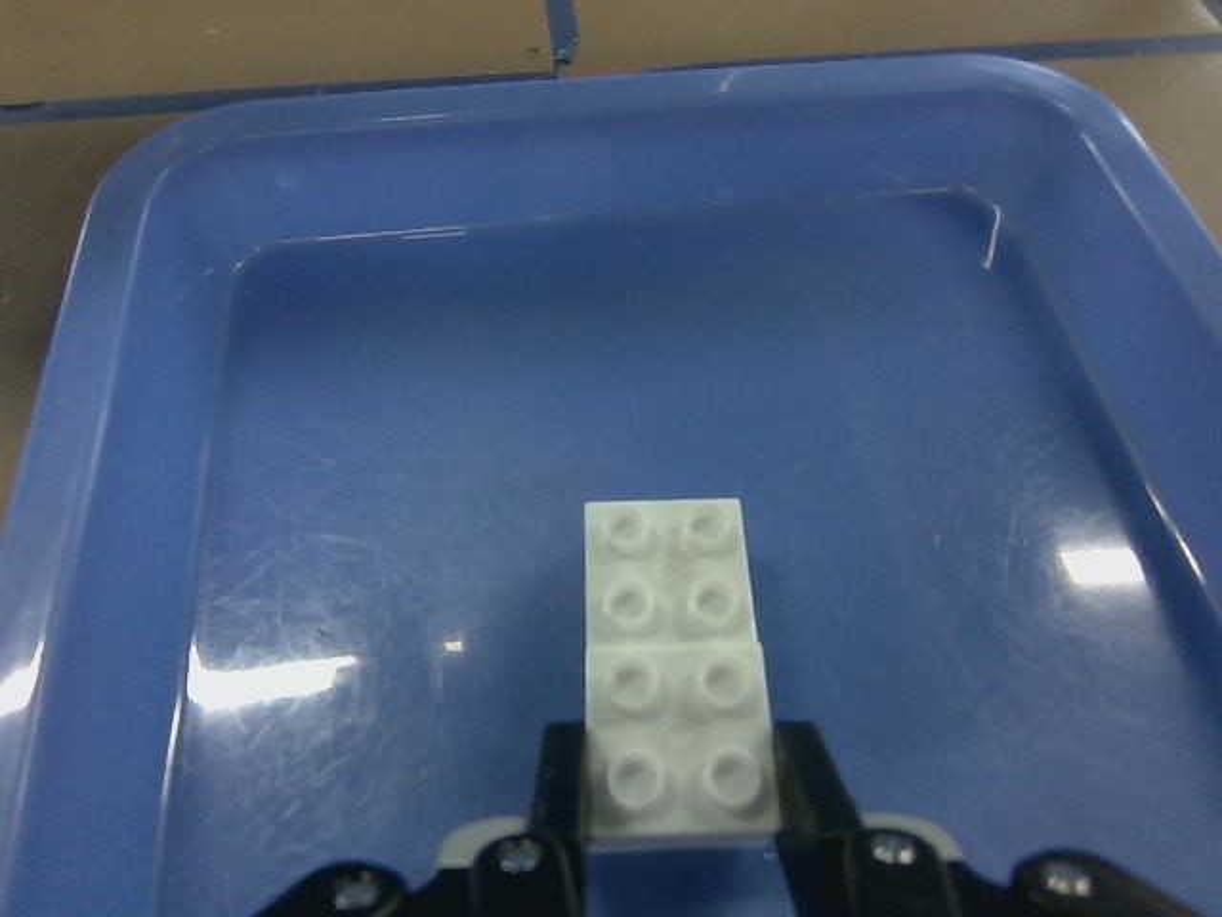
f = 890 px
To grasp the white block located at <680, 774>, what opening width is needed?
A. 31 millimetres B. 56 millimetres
A. 31 millimetres
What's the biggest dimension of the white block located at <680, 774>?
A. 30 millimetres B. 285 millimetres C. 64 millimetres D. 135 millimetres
C. 64 millimetres
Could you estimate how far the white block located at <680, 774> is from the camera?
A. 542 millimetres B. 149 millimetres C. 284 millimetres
B. 149 millimetres
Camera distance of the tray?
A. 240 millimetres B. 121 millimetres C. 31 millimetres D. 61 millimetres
A. 240 millimetres
